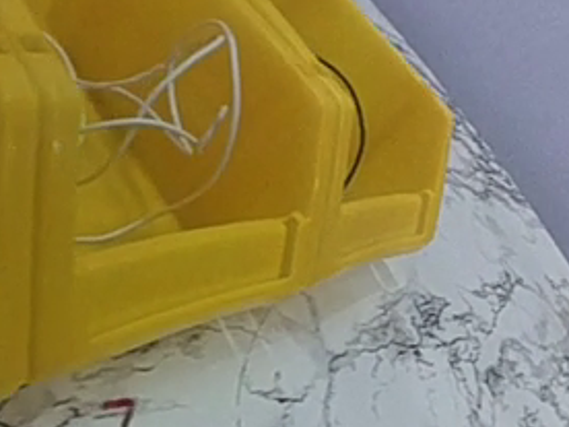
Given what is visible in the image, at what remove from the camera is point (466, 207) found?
0.510 meters

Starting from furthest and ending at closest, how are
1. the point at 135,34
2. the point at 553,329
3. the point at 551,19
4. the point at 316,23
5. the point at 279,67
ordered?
the point at 551,19
the point at 553,329
the point at 316,23
the point at 135,34
the point at 279,67

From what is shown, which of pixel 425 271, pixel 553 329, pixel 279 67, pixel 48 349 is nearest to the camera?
pixel 48 349

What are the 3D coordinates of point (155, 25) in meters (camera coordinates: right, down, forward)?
(-0.047, -0.072, 0.257)

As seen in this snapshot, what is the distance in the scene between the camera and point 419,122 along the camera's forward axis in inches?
13.12

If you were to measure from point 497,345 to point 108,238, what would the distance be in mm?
263

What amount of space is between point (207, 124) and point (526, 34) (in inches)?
21.84

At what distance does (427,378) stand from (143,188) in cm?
16.2

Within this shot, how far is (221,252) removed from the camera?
0.659 ft

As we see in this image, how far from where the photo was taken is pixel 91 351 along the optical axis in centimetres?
16.0

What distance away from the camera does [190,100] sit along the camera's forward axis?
0.251 meters

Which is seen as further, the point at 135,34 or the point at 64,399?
the point at 135,34

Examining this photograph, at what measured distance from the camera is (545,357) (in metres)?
0.443

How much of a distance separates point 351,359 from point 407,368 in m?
0.041

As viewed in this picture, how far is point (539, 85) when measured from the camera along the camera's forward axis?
69.2cm

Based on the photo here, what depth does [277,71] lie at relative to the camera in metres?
0.232

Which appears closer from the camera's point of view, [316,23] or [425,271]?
[316,23]

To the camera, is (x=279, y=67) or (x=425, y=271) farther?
(x=425, y=271)

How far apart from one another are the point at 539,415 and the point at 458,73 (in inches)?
17.78

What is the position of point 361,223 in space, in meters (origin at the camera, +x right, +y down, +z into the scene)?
(0.030, 0.004, 0.272)

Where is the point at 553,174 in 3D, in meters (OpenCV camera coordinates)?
(0.277, -0.043, 0.683)

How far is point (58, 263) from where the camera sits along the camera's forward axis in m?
0.144

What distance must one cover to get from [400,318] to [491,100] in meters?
0.451
